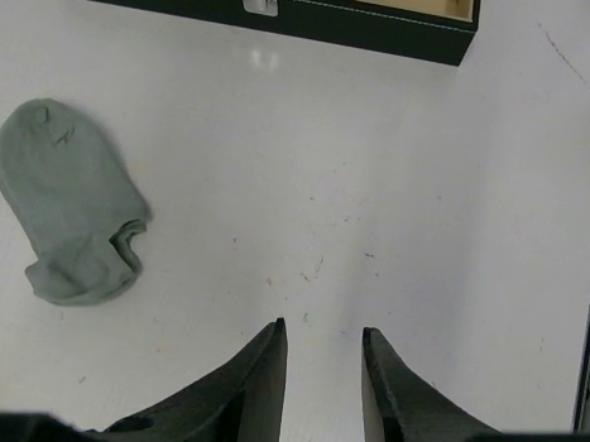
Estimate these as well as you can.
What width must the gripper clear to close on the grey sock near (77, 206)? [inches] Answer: 3 in
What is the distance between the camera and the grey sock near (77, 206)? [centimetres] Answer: 36 cm
